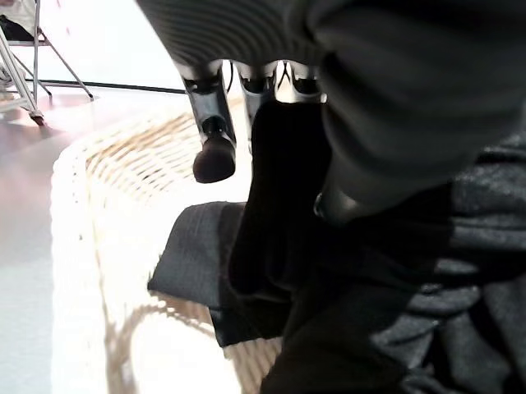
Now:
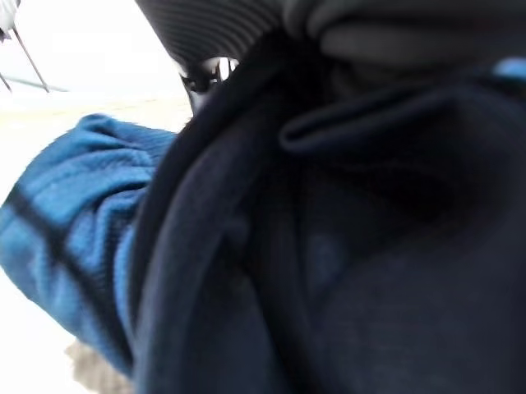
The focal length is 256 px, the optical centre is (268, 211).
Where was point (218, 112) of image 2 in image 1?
moved
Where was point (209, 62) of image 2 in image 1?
on the gripper
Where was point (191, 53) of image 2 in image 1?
on the gripper
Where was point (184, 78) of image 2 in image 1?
on the gripper
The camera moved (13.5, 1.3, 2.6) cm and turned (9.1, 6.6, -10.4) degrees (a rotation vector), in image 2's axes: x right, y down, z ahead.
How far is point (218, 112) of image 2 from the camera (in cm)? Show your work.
In image 1: it moved, so can't triangulate
Estimated depth ≈ 5.9 cm
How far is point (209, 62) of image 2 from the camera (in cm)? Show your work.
In image 1: it moves with the camera, so can't triangulate
Estimated depth ≈ 9.1 cm
